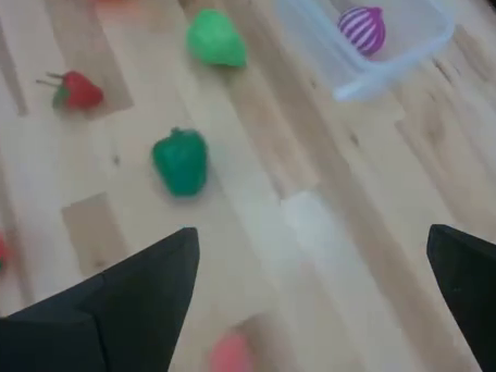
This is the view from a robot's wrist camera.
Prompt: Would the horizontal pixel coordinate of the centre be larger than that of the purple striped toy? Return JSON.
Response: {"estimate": "no"}

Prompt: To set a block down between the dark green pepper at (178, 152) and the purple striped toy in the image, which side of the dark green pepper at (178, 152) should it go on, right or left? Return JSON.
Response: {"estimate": "right"}

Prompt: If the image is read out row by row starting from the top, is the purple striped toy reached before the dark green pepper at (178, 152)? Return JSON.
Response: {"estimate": "yes"}

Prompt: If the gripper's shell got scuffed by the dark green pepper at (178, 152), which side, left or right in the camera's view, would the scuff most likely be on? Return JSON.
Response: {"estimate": "left"}

